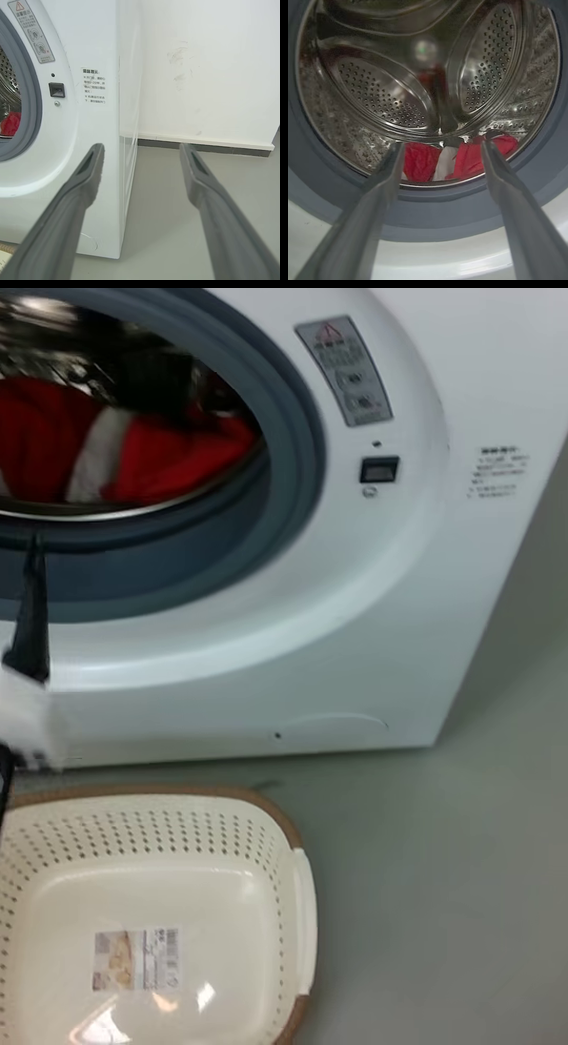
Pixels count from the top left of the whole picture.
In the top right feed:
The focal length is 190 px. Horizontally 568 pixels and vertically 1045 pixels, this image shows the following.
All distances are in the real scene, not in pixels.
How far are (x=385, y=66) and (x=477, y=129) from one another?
0.315 m

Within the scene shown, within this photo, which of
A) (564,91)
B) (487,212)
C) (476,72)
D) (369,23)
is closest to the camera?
(564,91)

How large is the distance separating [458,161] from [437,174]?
6.0 cm

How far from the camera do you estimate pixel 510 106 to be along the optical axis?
52.2cm

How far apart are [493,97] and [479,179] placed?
34.5cm

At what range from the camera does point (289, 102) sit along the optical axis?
0.700 ft

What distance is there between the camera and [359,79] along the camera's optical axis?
1.754 ft

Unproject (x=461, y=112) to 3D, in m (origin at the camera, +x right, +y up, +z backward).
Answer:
(0.108, 0.087, -0.606)

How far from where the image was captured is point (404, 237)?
10.11 inches

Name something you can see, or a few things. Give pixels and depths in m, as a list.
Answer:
- drum (373,89): 0.553 m
- red cloth (468,158): 0.367 m

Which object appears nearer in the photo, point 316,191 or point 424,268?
point 316,191

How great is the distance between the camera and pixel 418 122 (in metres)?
0.611

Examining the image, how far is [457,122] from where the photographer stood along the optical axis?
0.623m

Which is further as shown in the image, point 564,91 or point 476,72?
point 476,72

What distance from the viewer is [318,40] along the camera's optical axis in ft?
1.539

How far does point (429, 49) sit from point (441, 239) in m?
0.428

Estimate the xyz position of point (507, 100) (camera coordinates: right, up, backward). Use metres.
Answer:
(0.229, 0.113, -0.541)

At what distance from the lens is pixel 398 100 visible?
1.861 ft
